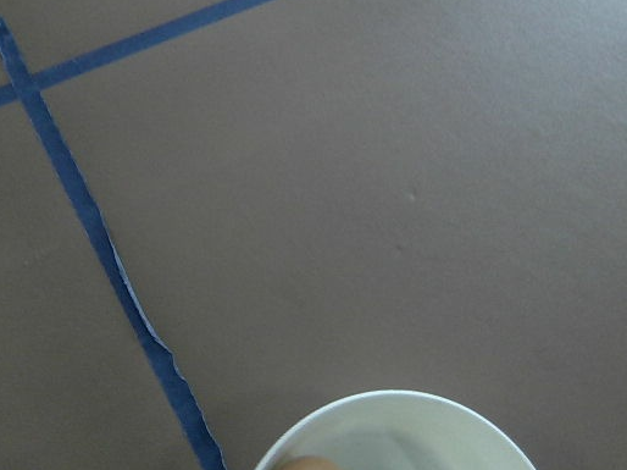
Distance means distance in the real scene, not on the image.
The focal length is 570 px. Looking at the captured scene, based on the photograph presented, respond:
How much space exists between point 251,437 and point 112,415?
59 mm

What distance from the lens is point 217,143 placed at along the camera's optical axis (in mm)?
275

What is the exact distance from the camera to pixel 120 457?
0.749 feet

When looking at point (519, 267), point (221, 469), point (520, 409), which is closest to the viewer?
point (221, 469)

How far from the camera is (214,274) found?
25.6 cm

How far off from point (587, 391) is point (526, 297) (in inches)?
1.98

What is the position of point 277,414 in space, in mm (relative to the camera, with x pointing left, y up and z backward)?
(16, -77, -244)

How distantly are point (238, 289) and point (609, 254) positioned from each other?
0.187 m

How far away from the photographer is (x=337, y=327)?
25.9 cm

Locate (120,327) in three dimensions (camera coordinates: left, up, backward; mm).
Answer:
(84, -40, -242)

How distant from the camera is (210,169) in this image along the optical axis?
27.0 centimetres

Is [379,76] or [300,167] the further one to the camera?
[379,76]

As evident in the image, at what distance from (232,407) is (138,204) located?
10.1 centimetres

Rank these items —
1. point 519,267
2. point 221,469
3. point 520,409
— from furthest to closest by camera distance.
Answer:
1. point 519,267
2. point 520,409
3. point 221,469

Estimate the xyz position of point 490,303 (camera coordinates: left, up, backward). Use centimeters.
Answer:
(-8.4, -3.3, -27.5)

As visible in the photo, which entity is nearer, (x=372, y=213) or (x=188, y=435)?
(x=188, y=435)

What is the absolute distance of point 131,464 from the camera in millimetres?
228

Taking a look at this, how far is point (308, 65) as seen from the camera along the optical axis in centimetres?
29.5

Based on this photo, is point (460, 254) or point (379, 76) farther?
point (379, 76)

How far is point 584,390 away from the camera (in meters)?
0.271

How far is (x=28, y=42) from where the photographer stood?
0.894ft

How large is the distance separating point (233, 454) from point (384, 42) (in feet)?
0.722
